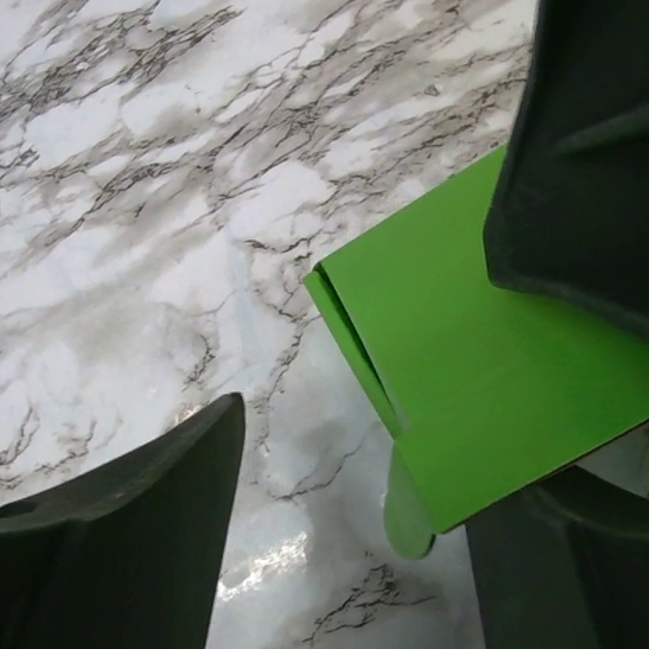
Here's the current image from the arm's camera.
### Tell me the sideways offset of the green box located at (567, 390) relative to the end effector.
right 44 millimeters

